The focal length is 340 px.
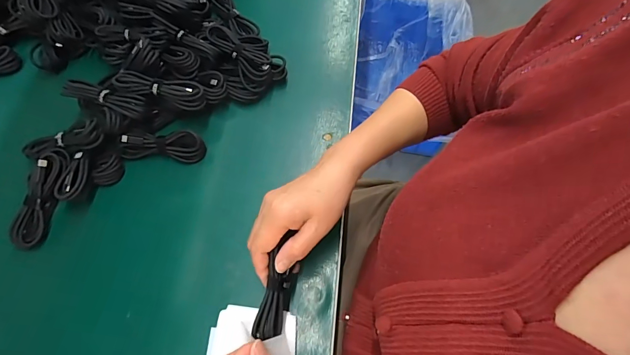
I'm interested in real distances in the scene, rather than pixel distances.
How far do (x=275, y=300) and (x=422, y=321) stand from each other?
0.145m

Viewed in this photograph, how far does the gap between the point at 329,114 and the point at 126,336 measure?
35.2 cm

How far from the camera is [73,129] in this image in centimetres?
41.4

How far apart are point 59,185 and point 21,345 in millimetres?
176

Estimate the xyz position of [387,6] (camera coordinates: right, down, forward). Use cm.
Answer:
(28.0, -65.7, 131.8)

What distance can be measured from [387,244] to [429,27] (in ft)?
4.379

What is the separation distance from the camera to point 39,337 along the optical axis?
14.73 inches

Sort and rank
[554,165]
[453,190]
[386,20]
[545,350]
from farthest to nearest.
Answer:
[386,20]
[453,190]
[554,165]
[545,350]

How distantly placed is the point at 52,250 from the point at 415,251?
433 millimetres

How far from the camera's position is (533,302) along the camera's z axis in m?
0.181

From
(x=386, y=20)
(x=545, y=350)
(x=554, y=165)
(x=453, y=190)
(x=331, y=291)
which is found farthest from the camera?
(x=386, y=20)

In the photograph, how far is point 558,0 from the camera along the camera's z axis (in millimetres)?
230

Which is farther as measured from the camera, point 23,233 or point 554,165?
point 23,233

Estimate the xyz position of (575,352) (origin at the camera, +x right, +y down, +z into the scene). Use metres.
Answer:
(0.122, 0.082, 0.161)

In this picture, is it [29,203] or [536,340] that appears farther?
[29,203]

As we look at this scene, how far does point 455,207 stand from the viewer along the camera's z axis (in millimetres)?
231

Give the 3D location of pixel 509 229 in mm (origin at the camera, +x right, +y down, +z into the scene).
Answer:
(115, 31, 203)

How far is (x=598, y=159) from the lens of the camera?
0.177m

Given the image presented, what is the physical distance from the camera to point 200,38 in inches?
19.61

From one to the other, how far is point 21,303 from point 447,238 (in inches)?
18.30

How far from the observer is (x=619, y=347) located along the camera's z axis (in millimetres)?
150

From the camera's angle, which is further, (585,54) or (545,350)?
(585,54)

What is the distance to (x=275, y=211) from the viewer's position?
1.015 ft
